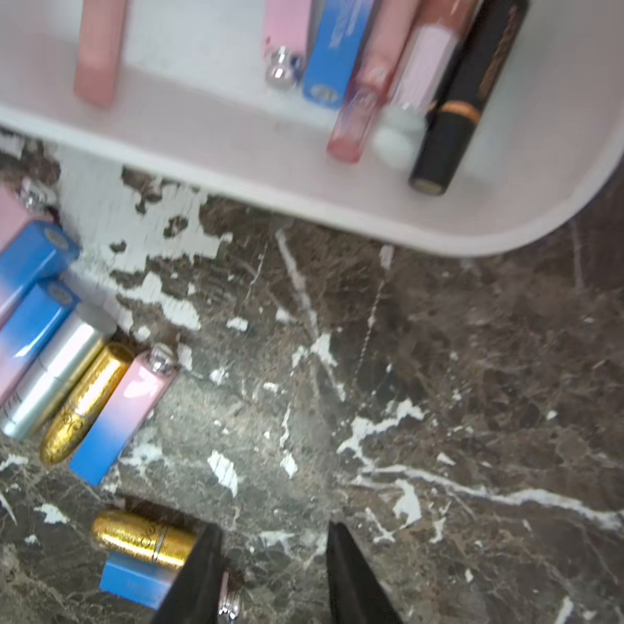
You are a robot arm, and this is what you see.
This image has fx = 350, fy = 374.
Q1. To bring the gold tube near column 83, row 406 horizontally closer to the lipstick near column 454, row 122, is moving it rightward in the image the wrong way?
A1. no

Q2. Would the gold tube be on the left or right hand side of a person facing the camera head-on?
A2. right

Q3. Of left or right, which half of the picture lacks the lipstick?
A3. left

